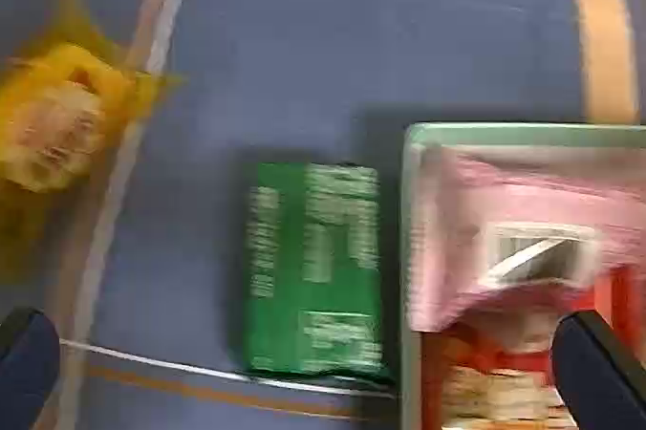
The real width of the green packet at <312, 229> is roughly 4.2 centimetres.
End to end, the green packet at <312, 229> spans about 7.0 centimetres.
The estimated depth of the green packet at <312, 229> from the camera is 19.2 centimetres.
